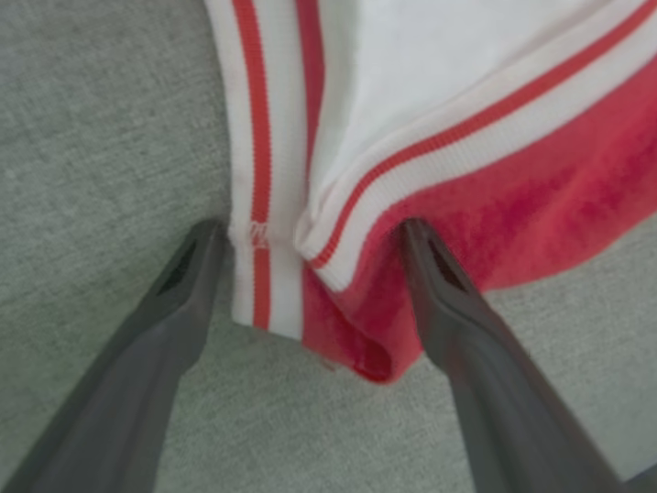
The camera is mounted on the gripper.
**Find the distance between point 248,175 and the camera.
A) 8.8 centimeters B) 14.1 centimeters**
A) 8.8 centimeters

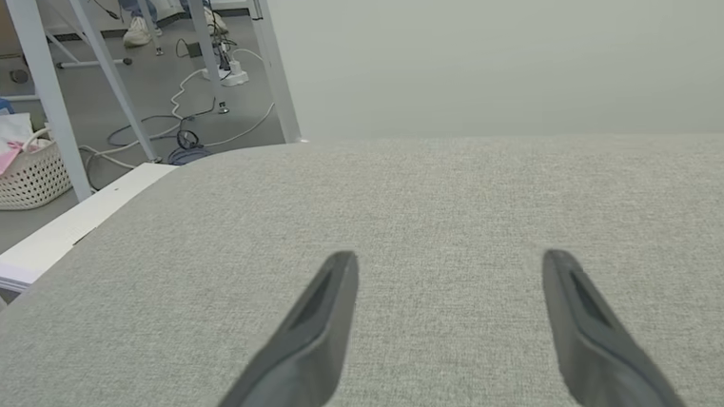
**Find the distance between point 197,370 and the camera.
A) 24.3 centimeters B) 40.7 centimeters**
A) 24.3 centimeters

